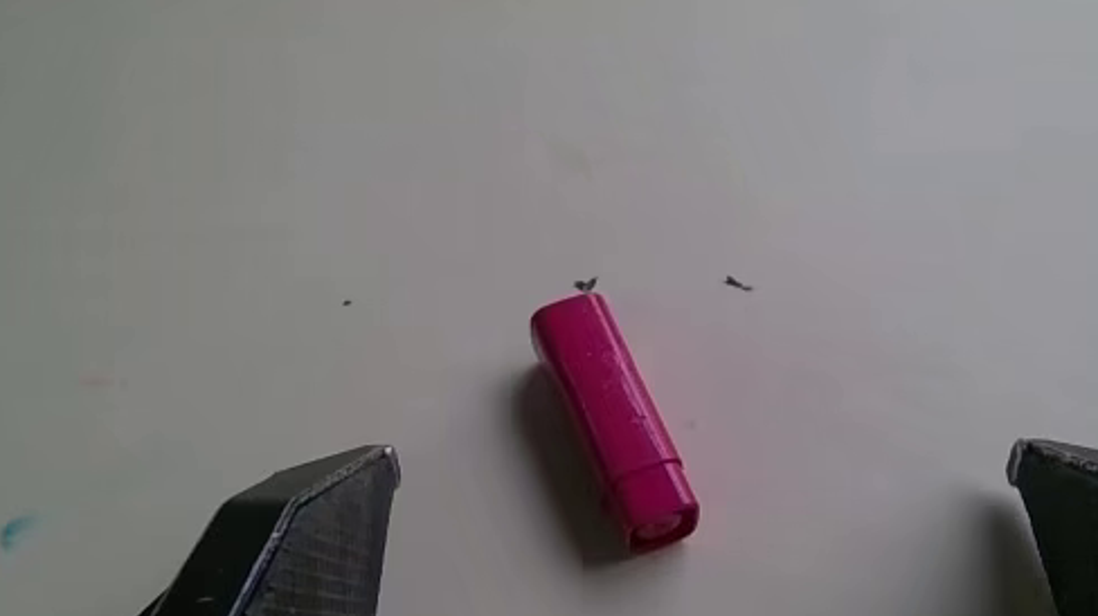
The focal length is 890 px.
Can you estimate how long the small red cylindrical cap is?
1.3 in.
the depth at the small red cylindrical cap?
4.2 in.
